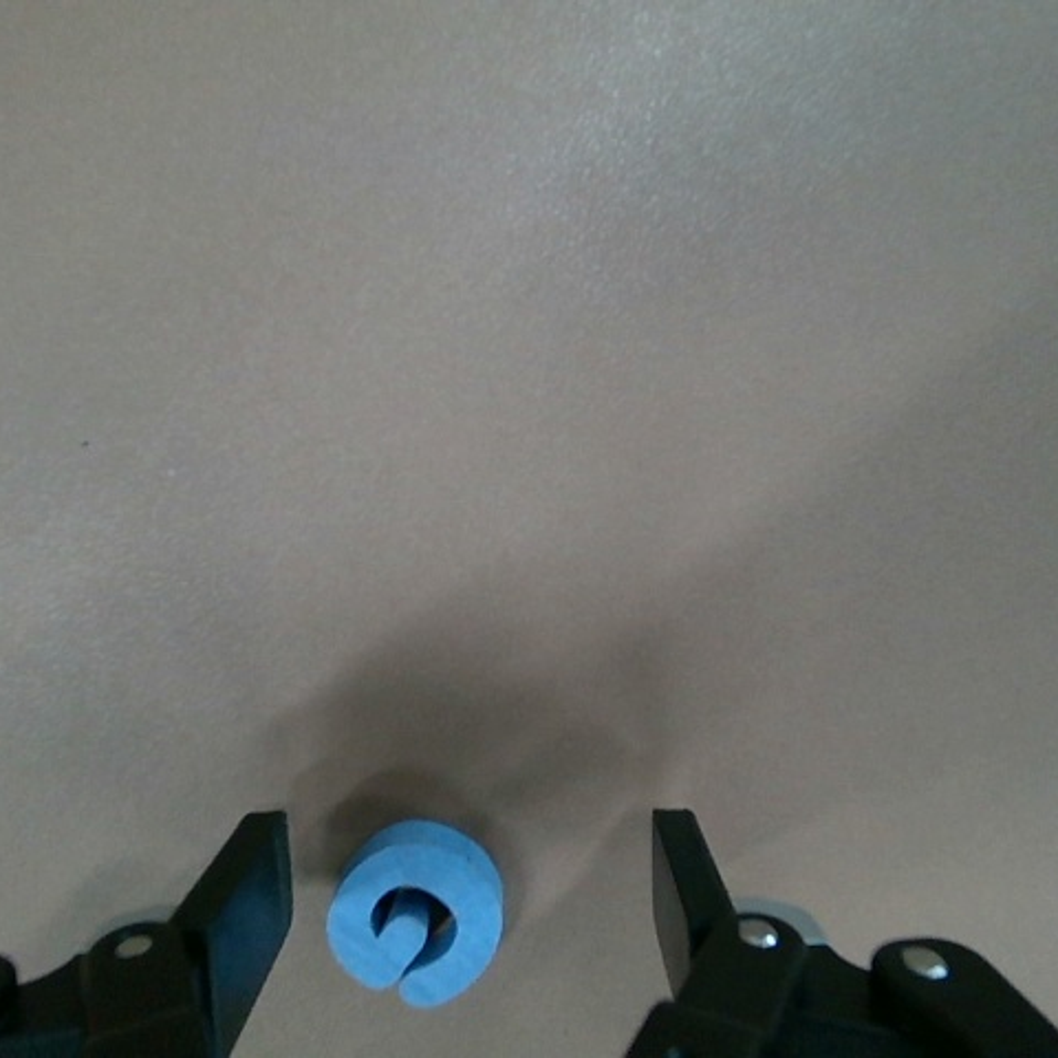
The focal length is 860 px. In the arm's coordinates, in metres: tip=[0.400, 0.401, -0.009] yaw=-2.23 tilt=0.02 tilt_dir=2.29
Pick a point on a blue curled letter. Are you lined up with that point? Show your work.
Blue curled letter: pixel (415, 913)
Going straight down, the gripper lands at: (468, 843)
Offset right in the image: about -0.010 m
Offset up in the image: about -0.009 m
Image right, in the arm's axes = (cos(yaw), sin(yaw)) = (cos(-2.23), sin(-2.23)) = (-0.612, -0.790)
Image up, in the arm's axes = (-sin(yaw), cos(yaw)) = (0.790, -0.612)
Move = offset right * image right + offset up * image up = -0.010 * (-0.612, -0.790) + (-0.009) * (0.790, -0.612) = (-0.001, 0.013) m
Target = tip + move = (0.400, 0.401) + (-0.001, 0.013) = (0.399, 0.414) m
Length of the move = sqrt((-0.001)^2 + 0.013^2) = 0.013 m
Lined up (within 0.02 m)? 0.013 < 0.02, so yes
